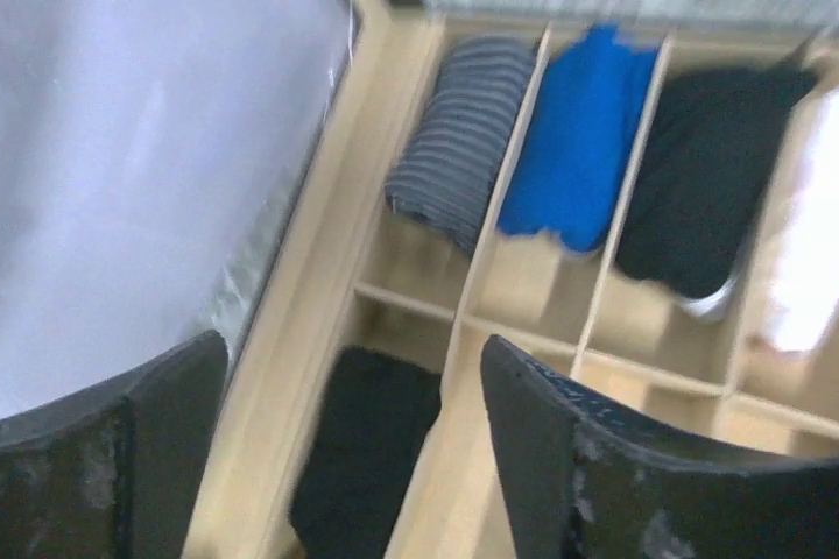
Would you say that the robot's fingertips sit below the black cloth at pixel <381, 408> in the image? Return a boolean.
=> false
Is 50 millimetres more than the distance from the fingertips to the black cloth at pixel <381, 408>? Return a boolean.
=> false
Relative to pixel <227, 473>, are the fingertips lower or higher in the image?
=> higher
